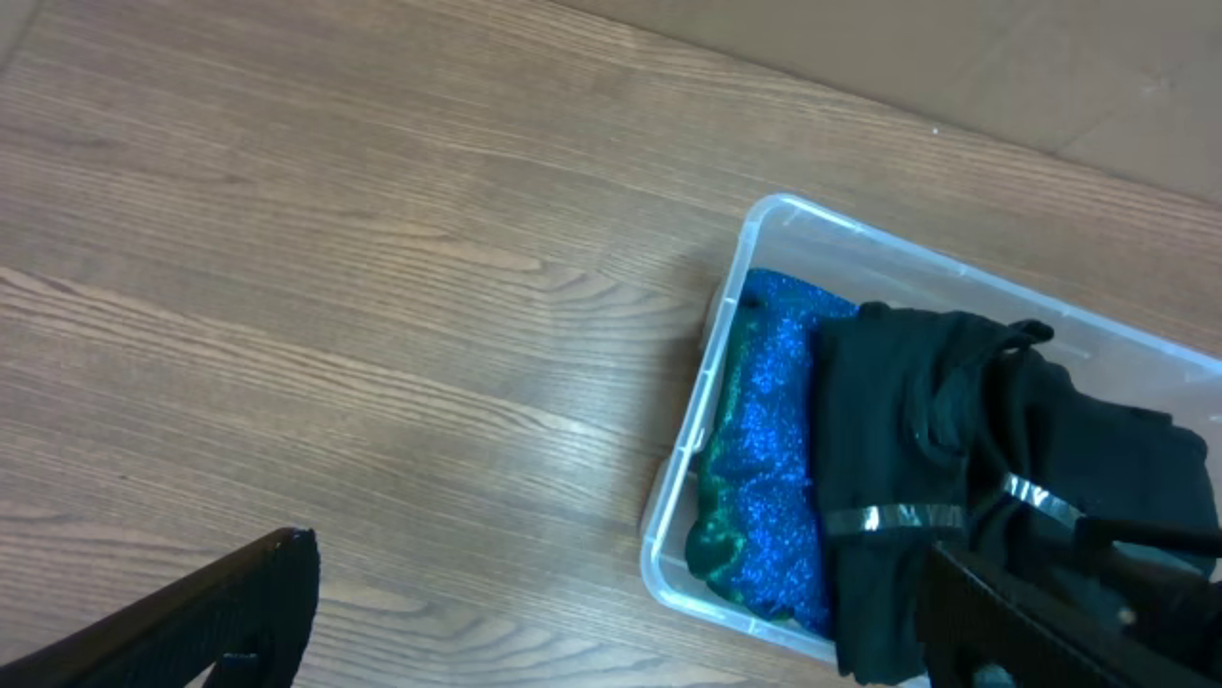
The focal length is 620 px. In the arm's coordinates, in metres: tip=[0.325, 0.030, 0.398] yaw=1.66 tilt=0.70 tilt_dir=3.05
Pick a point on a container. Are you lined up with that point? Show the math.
Container: pixel (799, 239)
Where the gripper would land if lowered straight down: (535, 505)
Offset right in the picture ~ 0.179 m
Offset up in the picture ~ 0.189 m
Picture right, in the arm's axes = (cos(yaw), sin(yaw)) = (cos(1.66), sin(1.66)) = (-0.089, 0.996)
Picture up, in the arm's axes = (-sin(yaw), cos(yaw)) = (-0.996, -0.089)
Move = offset right * picture right + offset up * picture up = 0.179 * (-0.089, 0.996) + 0.189 * (-0.996, -0.089) = (-0.204, 0.161) m
Goal = tip + move = (0.325, 0.030) + (-0.204, 0.161) = (0.121, 0.191) m
Length of the move = sqrt((-0.204)**2 + 0.161**2) = 0.260 m
Lined up (within 0.02 m)? 0.260 >= 0.02, so no
